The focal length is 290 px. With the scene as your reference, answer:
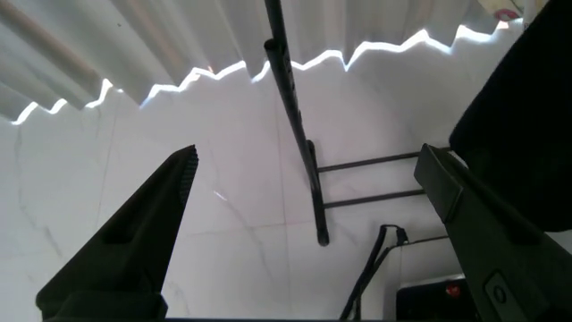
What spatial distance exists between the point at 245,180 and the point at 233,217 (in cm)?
14.9

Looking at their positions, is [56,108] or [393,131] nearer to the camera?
[393,131]

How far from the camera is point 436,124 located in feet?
3.598

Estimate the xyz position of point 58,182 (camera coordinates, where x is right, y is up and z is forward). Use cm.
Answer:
(-95.1, -7.8, 120.6)

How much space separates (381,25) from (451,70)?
34.1 centimetres

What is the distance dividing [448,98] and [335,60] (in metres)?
0.479

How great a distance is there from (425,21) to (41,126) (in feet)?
5.677

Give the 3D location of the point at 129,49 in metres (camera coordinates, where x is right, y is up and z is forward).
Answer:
(-0.593, 0.435, 1.095)

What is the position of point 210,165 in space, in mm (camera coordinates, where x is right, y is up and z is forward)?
(-295, -11, 1159)

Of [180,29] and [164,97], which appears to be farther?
[164,97]

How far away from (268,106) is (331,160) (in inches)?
13.92

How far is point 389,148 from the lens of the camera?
42.82 inches

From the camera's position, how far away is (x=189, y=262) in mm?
1026

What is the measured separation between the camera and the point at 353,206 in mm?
1027

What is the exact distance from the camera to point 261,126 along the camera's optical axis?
119.3 centimetres

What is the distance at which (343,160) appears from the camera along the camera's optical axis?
1094 millimetres

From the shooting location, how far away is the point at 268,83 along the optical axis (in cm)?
126.0

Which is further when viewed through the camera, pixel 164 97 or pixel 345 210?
pixel 164 97

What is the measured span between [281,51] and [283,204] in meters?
0.719

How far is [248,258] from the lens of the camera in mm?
1008

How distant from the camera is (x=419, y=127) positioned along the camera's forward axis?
110.2cm
